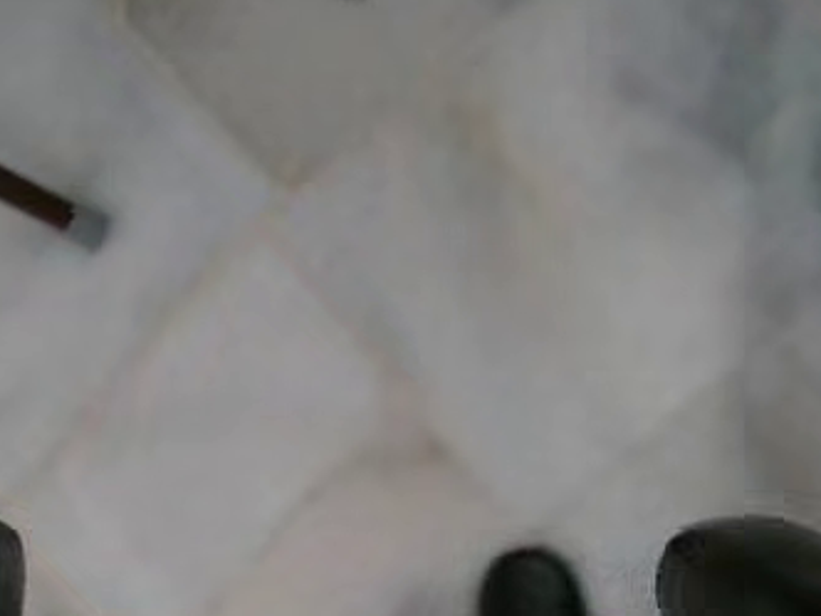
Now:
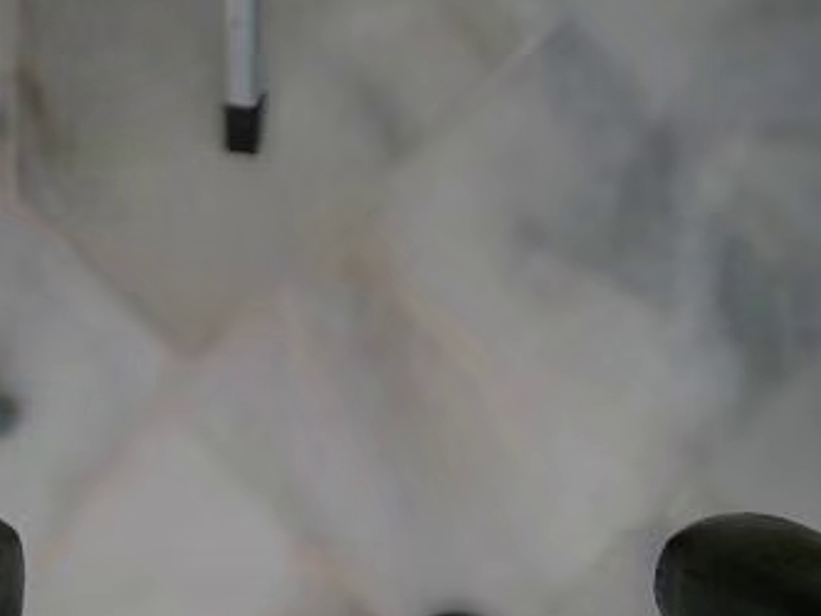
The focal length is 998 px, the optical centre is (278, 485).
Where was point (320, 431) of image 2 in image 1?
[410, 268]
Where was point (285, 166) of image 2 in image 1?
[395, 7]
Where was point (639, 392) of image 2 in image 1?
[729, 253]
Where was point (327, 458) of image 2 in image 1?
[415, 296]
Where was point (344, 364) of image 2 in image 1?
[439, 205]
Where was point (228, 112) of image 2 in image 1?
out of view
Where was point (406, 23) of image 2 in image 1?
out of view
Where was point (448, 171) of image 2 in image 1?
[556, 25]
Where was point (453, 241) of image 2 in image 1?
[556, 92]
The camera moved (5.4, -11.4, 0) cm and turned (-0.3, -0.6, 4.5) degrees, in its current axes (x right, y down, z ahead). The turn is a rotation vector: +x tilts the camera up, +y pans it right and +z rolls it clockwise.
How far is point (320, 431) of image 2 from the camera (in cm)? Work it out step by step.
Same point in image 1: (410, 268)
Lens distortion: small
Without the rotation = (410, 268) rotated by (0.3, 0.6, -4.5) degrees = (403, 252)
Shift in y = 252 - 431 = -179 px
Pixels from centre = 252 - 485 = -233 px
Depth = (focal length * move down - pixels from centre * move ahead) / shift = (998 * (-11.4) - (-233) * 0) / (-179) = (-11377.2 - 0) / (-179) = -11377.2 / (-179) = 63.6 cm
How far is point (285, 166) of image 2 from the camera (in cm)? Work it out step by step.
Same point in image 1: (395, 7)
Lens distortion: small
Without the rotation = (395, 7) rotated by (0.3, 0.6, -4.5) degrees = (368, -8)
Shift in y = -8 - 166 = -174 px
Pixels from centre = -8 - 485 = -493 px
Depth = (focal length * move down - pixels from centre * move ahead) / shift = (998 * (-11.4) - (-493) * 0) / (-174) = (-11377.2 - 0) / (-174) = -11377.2 / (-174) = 65.4 cm
